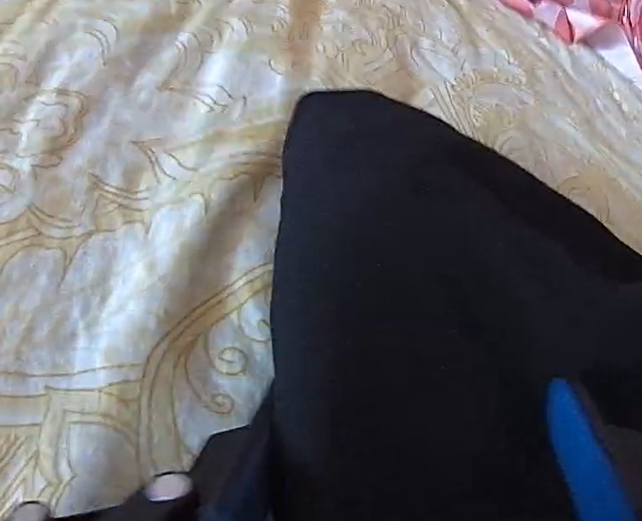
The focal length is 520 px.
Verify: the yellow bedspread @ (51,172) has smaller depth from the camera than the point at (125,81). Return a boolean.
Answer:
True
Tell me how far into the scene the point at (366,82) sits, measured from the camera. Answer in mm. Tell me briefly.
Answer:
The distance from the camera to the point at (366,82) is 201 mm.
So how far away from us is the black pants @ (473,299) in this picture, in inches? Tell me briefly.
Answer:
The black pants @ (473,299) is at a depth of 4.7 in.
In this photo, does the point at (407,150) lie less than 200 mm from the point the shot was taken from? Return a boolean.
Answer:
True
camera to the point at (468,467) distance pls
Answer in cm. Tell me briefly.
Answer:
From the lens, the point at (468,467) is about 9.8 cm away.
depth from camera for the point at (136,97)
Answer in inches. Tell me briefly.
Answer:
From the viewpoint of this photo, the point at (136,97) is 6.4 in away.
